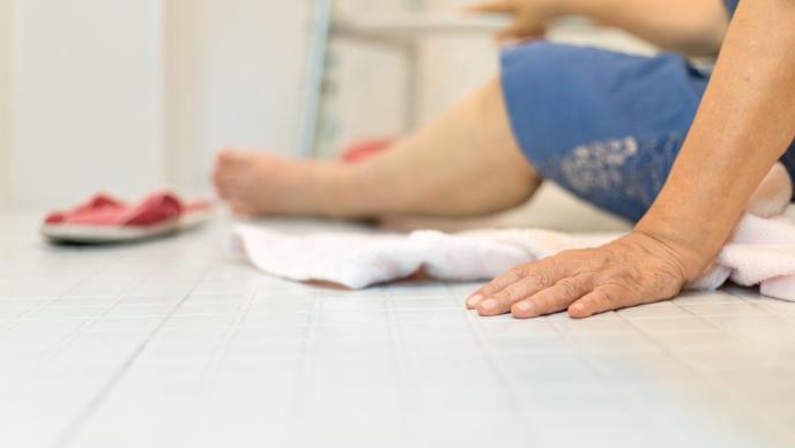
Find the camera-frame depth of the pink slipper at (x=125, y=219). approximately 6.1 feet
